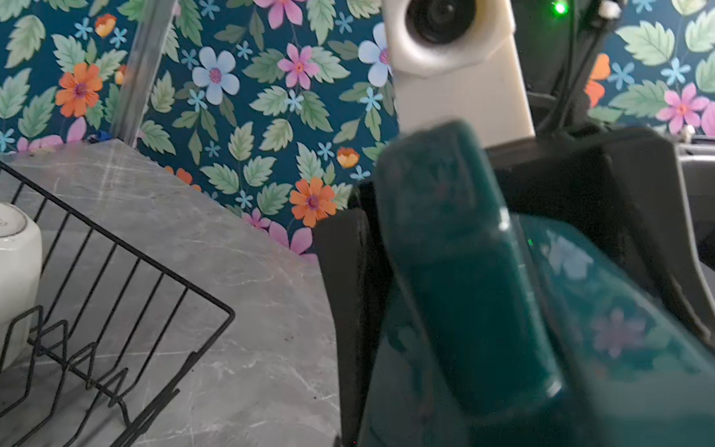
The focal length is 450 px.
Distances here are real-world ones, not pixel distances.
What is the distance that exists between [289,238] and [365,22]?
14.89 inches

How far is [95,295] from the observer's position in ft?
1.63

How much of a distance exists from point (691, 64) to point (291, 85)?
59.7 centimetres

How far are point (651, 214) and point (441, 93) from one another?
7.2 cm

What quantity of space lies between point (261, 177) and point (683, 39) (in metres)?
0.68

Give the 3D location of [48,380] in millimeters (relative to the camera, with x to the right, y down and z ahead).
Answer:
(-274, 130, 399)

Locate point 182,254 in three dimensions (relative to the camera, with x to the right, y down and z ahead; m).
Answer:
(-0.245, 0.041, 0.626)

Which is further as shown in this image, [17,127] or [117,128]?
[117,128]

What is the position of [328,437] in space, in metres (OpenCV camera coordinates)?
(-0.032, 0.222, 0.497)

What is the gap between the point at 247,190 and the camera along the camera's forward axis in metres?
0.83

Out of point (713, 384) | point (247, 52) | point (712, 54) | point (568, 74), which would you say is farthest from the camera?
point (247, 52)

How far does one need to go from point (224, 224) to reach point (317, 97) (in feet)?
0.82

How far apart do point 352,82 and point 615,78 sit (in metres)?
0.40

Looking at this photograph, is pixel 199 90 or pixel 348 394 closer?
pixel 348 394

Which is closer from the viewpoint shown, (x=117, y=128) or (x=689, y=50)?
(x=689, y=50)

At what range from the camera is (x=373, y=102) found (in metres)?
0.73

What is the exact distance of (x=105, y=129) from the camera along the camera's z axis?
0.80m

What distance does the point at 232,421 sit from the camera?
0.46m

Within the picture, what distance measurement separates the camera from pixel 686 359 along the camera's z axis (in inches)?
2.50

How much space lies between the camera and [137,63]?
0.77 metres

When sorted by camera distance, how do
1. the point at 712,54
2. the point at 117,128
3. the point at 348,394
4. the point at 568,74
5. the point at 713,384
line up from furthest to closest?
the point at 117,128 → the point at 712,54 → the point at 568,74 → the point at 348,394 → the point at 713,384

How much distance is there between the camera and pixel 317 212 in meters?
0.81

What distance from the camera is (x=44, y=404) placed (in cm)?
38.2
